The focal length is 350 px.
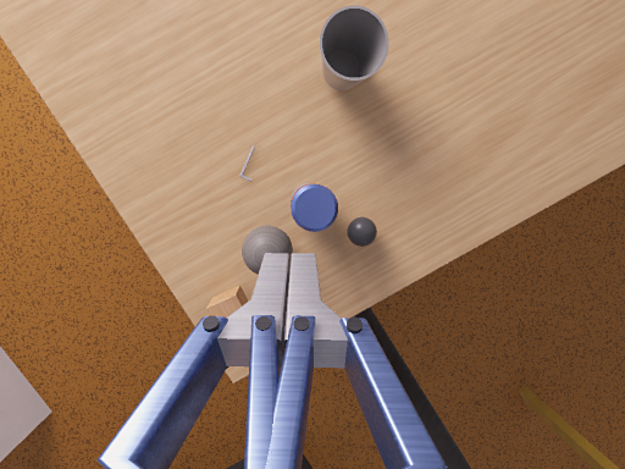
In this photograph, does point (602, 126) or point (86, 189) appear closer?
point (602, 126)

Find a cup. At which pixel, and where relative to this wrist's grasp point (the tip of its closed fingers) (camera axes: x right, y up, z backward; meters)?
(352, 47), offset (0.061, 0.265, -0.343)

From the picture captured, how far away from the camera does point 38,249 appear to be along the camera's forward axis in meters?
1.38

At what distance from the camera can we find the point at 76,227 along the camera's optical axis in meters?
1.38

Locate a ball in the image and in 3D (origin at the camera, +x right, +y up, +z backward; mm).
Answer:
[263,244], at (-64, -13, -457)

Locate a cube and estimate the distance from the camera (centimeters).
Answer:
[227, 302], 48.8 centimeters

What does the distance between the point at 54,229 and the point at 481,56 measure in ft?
5.05

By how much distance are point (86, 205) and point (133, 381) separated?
29.73 inches

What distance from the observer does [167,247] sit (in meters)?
0.52

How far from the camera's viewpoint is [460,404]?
5.260 ft

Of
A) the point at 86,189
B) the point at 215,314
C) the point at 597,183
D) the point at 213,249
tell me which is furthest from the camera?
the point at 597,183

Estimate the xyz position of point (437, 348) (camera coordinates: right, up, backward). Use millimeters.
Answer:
(553, -505, -1553)

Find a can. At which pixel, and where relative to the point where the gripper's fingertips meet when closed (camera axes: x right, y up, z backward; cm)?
(314, 207), offset (1.0, 4.3, -25.6)

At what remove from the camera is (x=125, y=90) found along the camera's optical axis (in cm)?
48.0

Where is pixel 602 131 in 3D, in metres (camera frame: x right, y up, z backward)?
(0.438, 0.156, -0.530)

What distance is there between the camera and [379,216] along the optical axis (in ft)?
1.74

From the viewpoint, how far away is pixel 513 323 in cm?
155.6

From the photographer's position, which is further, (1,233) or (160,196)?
(1,233)

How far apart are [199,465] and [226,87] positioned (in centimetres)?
168.7

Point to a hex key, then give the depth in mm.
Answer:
(247,164), 503 mm

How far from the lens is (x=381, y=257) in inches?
21.23

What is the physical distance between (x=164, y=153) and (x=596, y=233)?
5.786 ft
